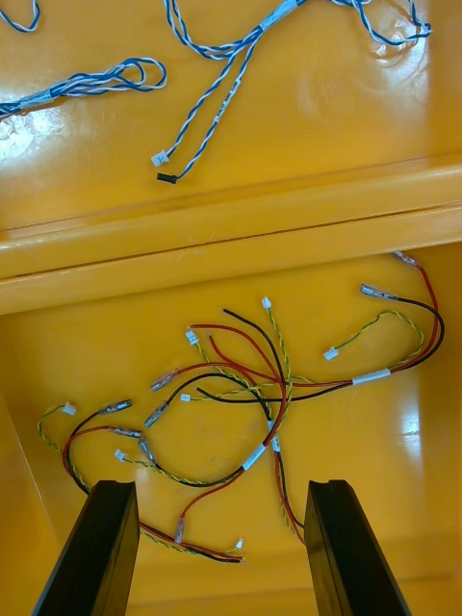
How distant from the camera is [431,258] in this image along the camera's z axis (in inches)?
8.61

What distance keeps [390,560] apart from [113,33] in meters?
0.392

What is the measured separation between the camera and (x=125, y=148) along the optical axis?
0.204m

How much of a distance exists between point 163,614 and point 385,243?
0.330 meters

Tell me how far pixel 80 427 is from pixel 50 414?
0.071 ft

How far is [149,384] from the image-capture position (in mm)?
245

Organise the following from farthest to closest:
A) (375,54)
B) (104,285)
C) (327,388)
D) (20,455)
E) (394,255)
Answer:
(20,455)
(327,388)
(394,255)
(375,54)
(104,285)

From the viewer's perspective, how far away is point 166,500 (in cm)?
27.3

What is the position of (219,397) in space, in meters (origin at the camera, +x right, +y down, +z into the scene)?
(-0.002, 0.058, 0.247)

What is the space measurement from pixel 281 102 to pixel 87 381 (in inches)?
7.92

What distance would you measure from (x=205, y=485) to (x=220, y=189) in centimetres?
19.9

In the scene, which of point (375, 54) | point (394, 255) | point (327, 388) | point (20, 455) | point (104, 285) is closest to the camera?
point (104, 285)

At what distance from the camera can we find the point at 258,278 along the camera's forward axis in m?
0.225

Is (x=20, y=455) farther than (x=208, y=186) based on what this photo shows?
Yes

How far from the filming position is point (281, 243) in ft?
0.510

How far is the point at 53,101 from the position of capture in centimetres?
19.6

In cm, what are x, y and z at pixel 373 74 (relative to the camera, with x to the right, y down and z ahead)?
(7.7, -11.9, 19.2)

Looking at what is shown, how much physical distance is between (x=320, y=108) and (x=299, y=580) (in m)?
0.334

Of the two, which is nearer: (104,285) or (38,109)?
(104,285)

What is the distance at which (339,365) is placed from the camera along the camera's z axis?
239 millimetres

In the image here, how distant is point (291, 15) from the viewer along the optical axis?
18.4 cm

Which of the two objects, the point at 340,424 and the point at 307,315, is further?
the point at 340,424

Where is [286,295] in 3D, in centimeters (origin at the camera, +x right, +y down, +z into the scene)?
(3.8, -0.7, 22.7)
